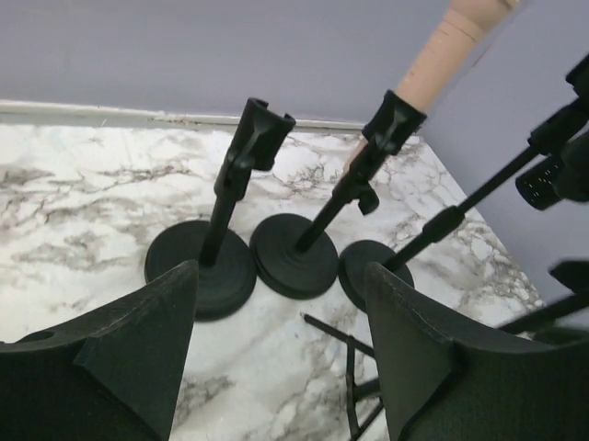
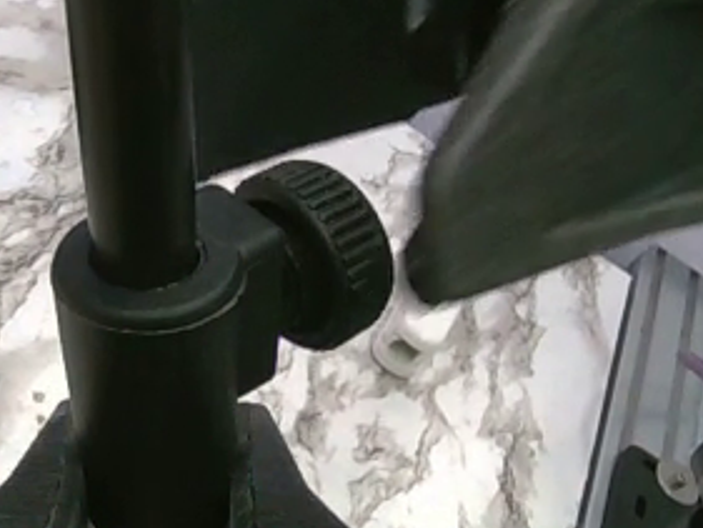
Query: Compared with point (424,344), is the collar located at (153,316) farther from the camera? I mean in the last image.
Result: No.
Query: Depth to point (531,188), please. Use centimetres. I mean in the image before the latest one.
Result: 32.6 centimetres.
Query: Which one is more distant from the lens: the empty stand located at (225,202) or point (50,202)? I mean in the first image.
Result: Point (50,202).
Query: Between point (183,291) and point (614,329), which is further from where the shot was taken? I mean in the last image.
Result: Point (614,329).
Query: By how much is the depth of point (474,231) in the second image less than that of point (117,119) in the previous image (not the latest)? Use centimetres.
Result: 36.0 centimetres.
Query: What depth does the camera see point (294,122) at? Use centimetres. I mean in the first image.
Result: 27.2 centimetres.
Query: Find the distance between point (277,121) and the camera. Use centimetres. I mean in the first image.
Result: 26.3 centimetres.
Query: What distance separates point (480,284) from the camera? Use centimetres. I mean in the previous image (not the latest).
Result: 56.3 centimetres.
